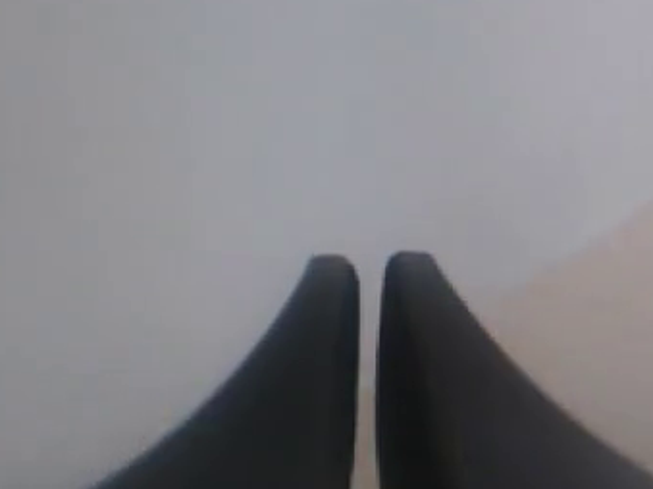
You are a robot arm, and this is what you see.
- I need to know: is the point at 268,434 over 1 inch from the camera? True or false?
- True
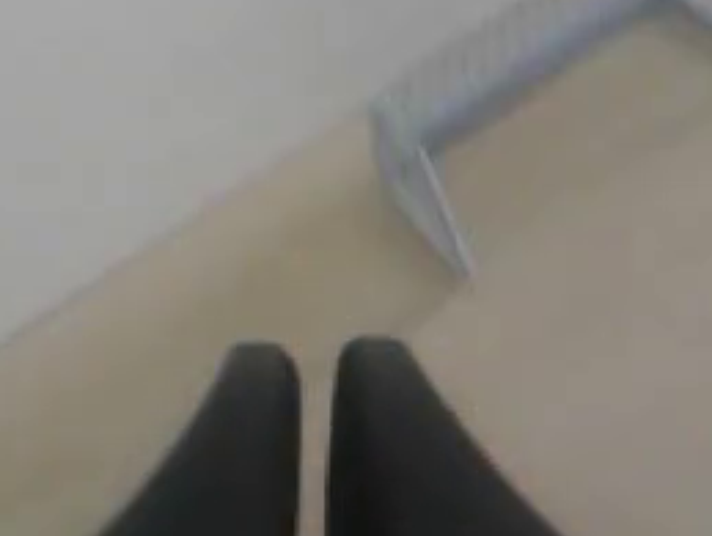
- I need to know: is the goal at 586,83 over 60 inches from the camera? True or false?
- False
